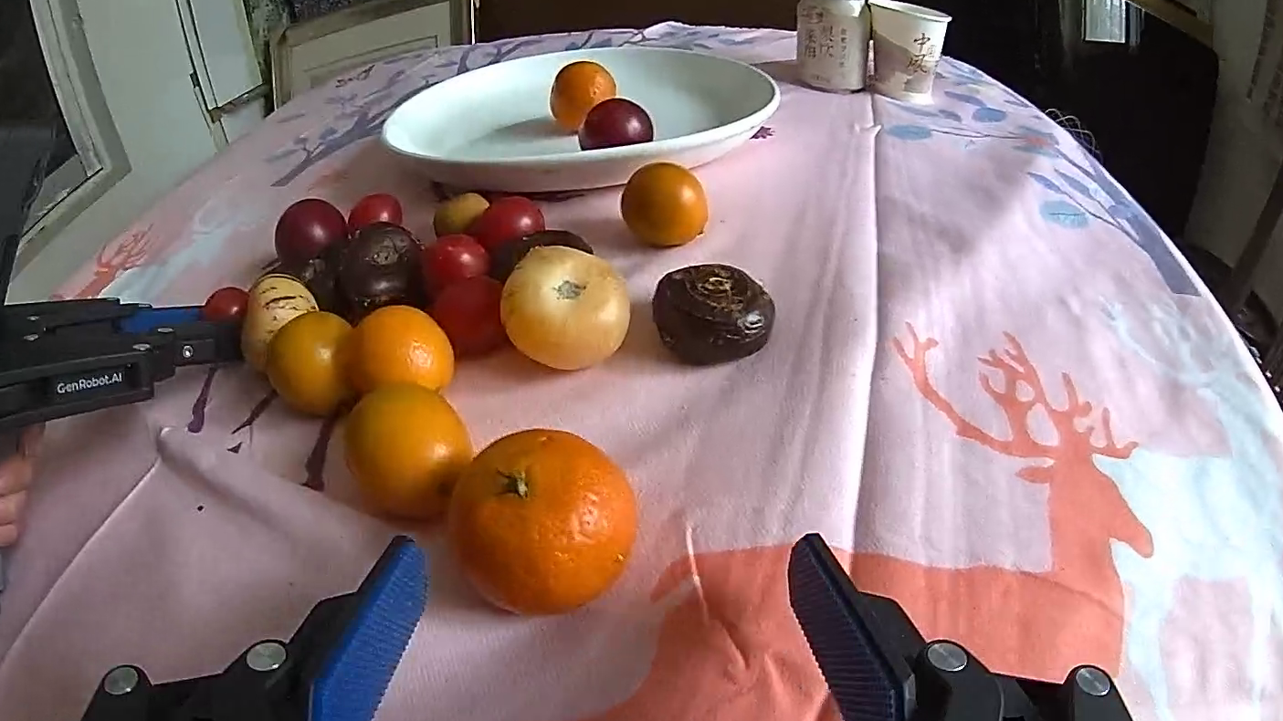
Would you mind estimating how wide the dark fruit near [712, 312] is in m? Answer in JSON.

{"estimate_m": 0.042}

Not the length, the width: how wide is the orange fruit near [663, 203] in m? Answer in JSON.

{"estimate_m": 0.037}

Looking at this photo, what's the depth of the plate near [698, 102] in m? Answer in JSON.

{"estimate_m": 0.360}

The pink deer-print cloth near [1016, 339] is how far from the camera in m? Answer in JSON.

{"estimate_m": 0.181}

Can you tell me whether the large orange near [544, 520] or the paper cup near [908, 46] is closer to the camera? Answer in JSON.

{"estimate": "large orange"}

